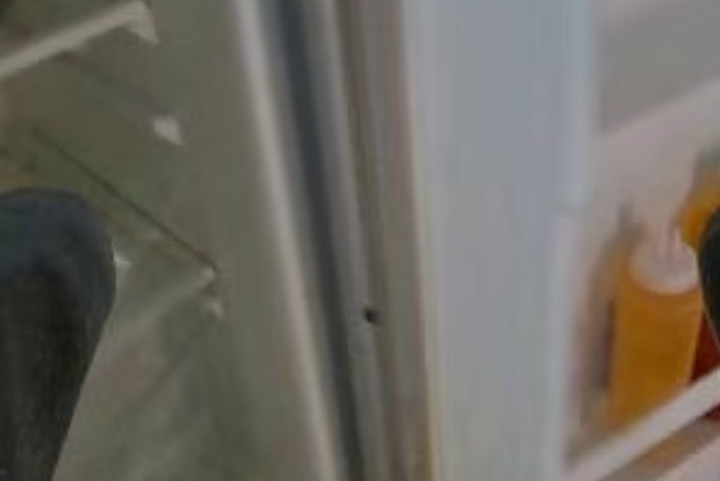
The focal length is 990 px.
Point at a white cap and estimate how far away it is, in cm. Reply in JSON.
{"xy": [663, 262], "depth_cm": 58.7}
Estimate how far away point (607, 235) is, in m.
0.577
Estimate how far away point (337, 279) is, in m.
0.507
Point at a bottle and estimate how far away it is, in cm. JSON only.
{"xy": [655, 317], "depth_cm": 59.1}
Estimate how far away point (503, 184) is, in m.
0.413
